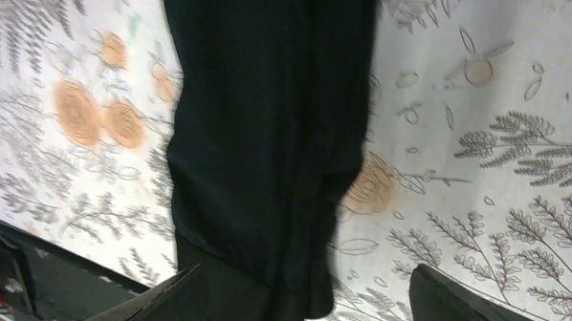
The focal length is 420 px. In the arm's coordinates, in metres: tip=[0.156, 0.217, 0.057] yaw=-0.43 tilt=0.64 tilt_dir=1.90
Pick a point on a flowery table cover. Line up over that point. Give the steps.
Flowery table cover: pixel (533, 187)
Spot straight below the gripper: (360, 219)
Offset right in the image: about 0.068 m
Offset up in the image: about 0.025 m
Image right, in the arm's axes = (cos(yaw), sin(yaw)) = (cos(-0.43), sin(-0.43)) = (0.909, -0.417)
Image up, in the arm's axes = (-sin(yaw), cos(yaw)) = (0.417, 0.909)
Move = offset right * image right + offset up * image up = 0.068 * (0.909, -0.417) + 0.025 * (0.417, 0.909) = (0.072, -0.006) m
Target = tip + move = (0.156, 0.217) + (0.072, -0.006) = (0.228, 0.211) m
Distance to move = sqrt(0.072^2 + (-0.006)^2) = 0.072 m
Lined up before moving (within 0.02 m)? 0.072 >= 0.02, so no
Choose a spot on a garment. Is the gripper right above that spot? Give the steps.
Garment: pixel (274, 44)
Spot straight below the gripper: (360, 219)
Offset right in the image: about -0.036 m
Offset up in the image: about 0.075 m
Image right, in the arm's axes = (cos(yaw), sin(yaw)) = (cos(-0.43), sin(-0.43)) = (0.909, -0.417)
Image up, in the arm's axes = (-sin(yaw), cos(yaw)) = (0.417, 0.909)
Move = offset right * image right + offset up * image up = -0.036 * (0.909, -0.417) + 0.075 * (0.417, 0.909) = (-0.001, 0.083) m
Target = tip + move = (0.156, 0.217) + (-0.001, 0.083) = (0.155, 0.300) m
Distance to move = sqrt((-0.001)^2 + 0.083^2) = 0.083 m
Lined up (within 0.02 m)? 0.083 >= 0.02, so no
